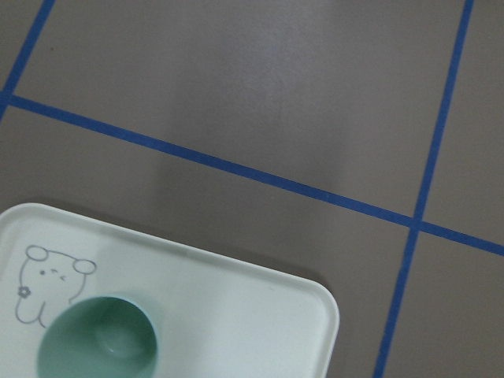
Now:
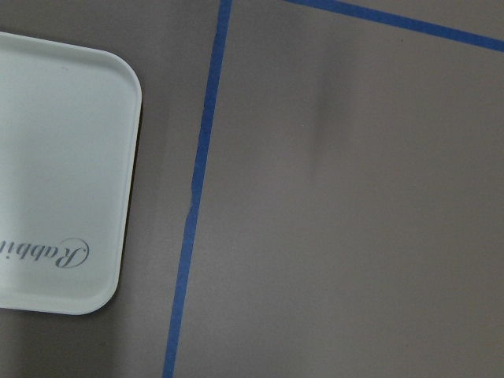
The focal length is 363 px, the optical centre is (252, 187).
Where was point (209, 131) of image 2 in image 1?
[386, 356]
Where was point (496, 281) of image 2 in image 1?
out of view
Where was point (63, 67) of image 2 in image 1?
[269, 286]
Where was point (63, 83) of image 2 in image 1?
[267, 301]
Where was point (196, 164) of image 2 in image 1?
out of view
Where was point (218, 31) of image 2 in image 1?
[402, 265]
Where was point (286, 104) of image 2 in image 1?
[456, 336]
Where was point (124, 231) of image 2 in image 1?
out of view
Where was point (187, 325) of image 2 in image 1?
out of view
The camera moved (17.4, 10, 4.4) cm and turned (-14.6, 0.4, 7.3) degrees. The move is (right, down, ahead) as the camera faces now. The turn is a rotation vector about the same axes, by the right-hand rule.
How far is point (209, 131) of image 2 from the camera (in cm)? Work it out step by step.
In image 1: (386, 356)
Lens distortion: small
Corrected for the turn = (386, 356) rotated by (14.6, -0.4, -7.3) degrees = (387, 237)
Parallax in x = 387 − 209 = 178 px
Pixels from centre = 387 − 252 = 135 px
Depth = (focal length × move right − pixels from centre × move ahead) ÷ parallax = (363 × 17.4 − 135 × 4.4) ÷ 178 = (6316.2 − 594) ÷ 178 = 5722.2 ÷ 178 = 32.1 cm
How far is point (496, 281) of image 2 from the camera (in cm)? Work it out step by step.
In image 1: out of view, so can't triangulate
Depth by eye ≈ 37.6 cm
